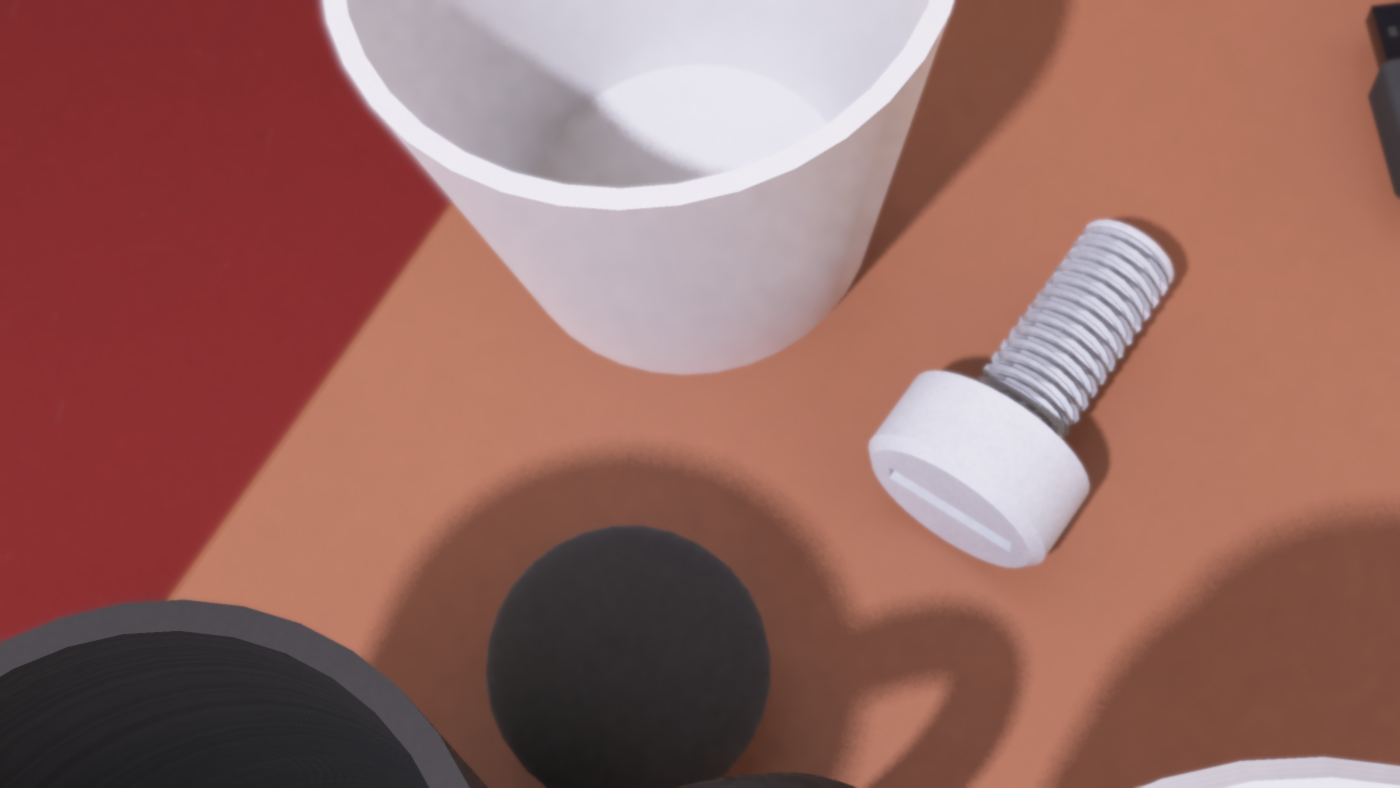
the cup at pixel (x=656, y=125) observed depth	0.316 m
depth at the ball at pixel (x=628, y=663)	0.242 m
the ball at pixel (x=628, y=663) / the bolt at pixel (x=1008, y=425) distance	0.063 m
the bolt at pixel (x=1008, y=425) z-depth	0.260 m
